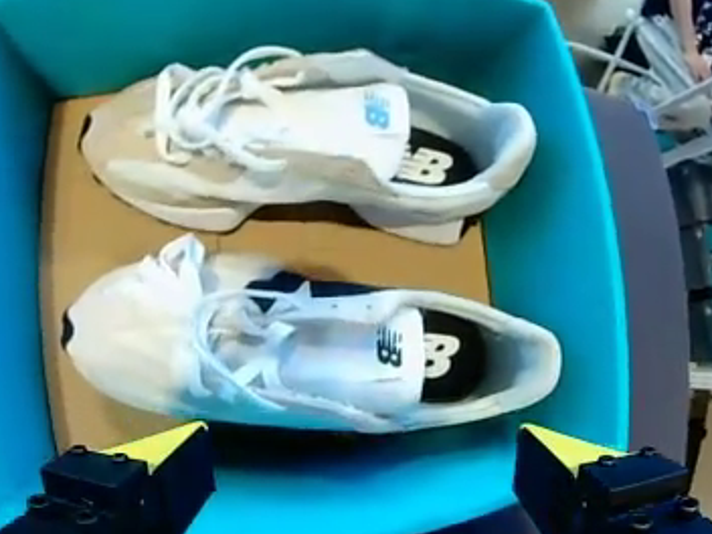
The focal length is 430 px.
Prompt: If they were exactly equal in size, which would fill less of the frame: the black insole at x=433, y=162 or the shoe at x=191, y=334?
Response: The black insole.

Prompt: If this picture were rotated 90 degrees clockwise, which of the black insole or the white tongue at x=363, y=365 would be further left?
Response: The white tongue.

Prompt: After exchanging the positions of the white tongue and the black insole, would the camera see the black insole as the nearer of the two?
Response: Yes.

Prompt: If this photo were flipped upside down, would the black insole appear below the white tongue?
Response: Yes.

Prompt: If you packed items into a bag while scanning the picture left to right, would the white tongue go in after the shoe?
Response: Yes.

Prompt: Coming at the white tongue from the side opposite the shoe: is that the right or left in the camera image?
Response: Right.

